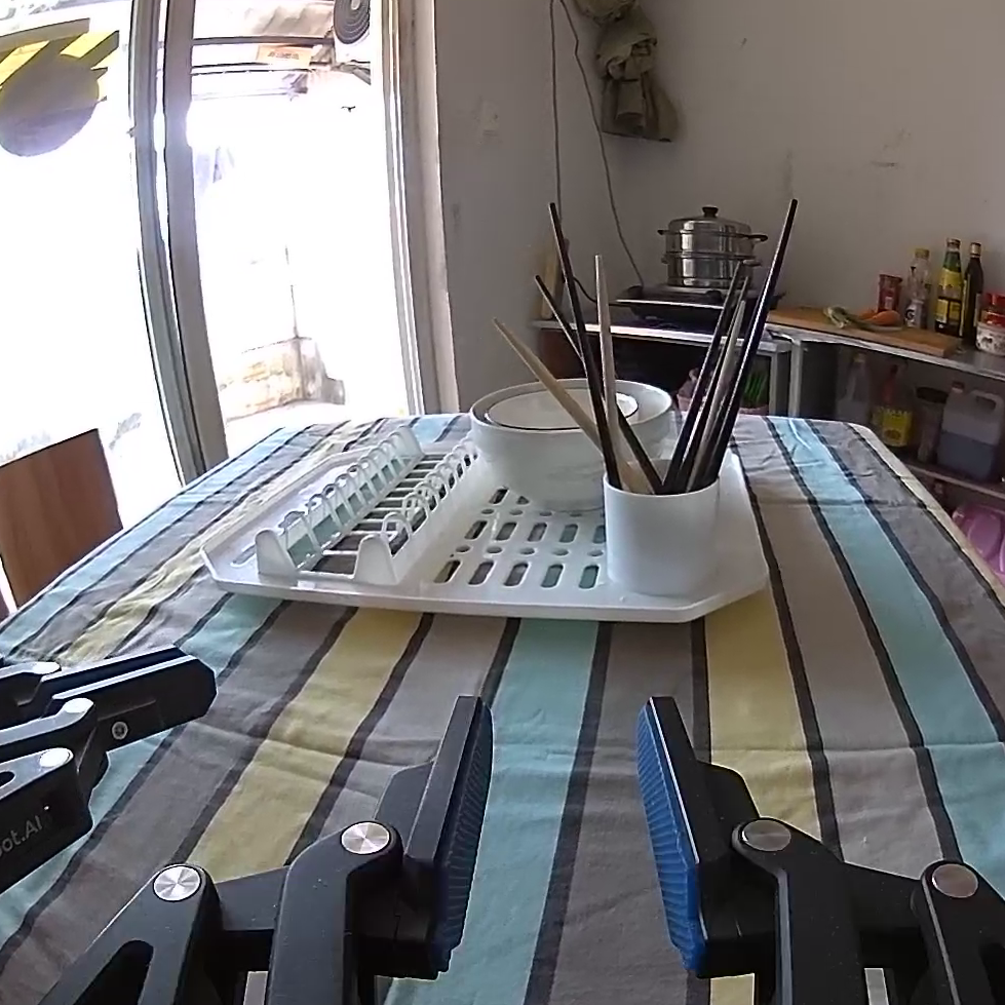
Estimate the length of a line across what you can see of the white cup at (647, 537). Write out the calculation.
Real span ≈ 6.3 cm
Edges: (605, 536), (715, 540)
Span in pixels = √((715 − 605)² + (540 − 536)²) = 110 px
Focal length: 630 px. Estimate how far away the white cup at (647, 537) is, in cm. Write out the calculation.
Distance = focal length × real span ÷ span in pixels = 630 × 6.3 ÷ 110 = 36.1 cm
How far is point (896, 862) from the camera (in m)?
0.201
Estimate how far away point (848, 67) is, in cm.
121.6
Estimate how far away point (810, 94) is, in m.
1.330
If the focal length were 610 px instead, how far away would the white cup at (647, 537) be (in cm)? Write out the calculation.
Distance = focal length × real span ÷ span in pixels = 610 × 6.3 ÷ 110 = 34.9 cm
